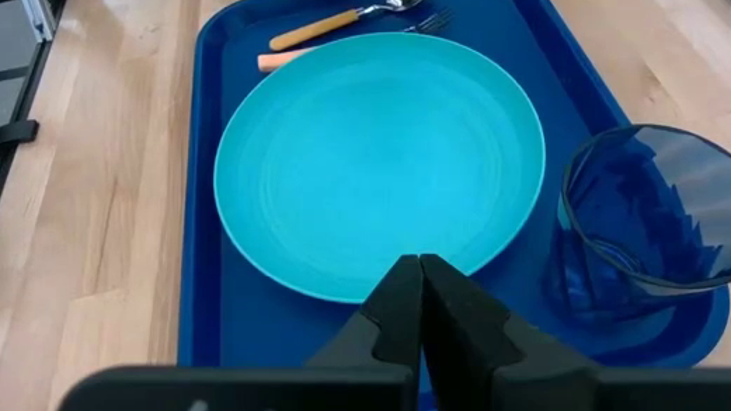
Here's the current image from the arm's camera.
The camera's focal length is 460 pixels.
Q: depth from camera for pixel (438, 171)
[centimeters] A rough figure will do.
A: Looks like 35 centimetres.
Q: Compute the depth of pixel (155, 125) in camera coordinates. [centimeters] A rough figure will do.
A: Close to 45 centimetres.
Q: I'm trying to figure out if pixel (361, 241) or pixel (11, 169) is closer to the camera. Which?
A: Pixel (361, 241), I think.
Q: Along the viewing direction, how far away is pixel (658, 122) in centimeters? A rough figure will do.
A: The depth is 36 centimetres.
Q: Nearer to camera: pixel (355, 185), or pixel (173, 119)?
A: Should be pixel (355, 185).
Q: Not the pixel distance, the real one: how far is pixel (361, 241) from pixel (173, 119) in centimeters? A rough figure will do.
A: 25 centimetres
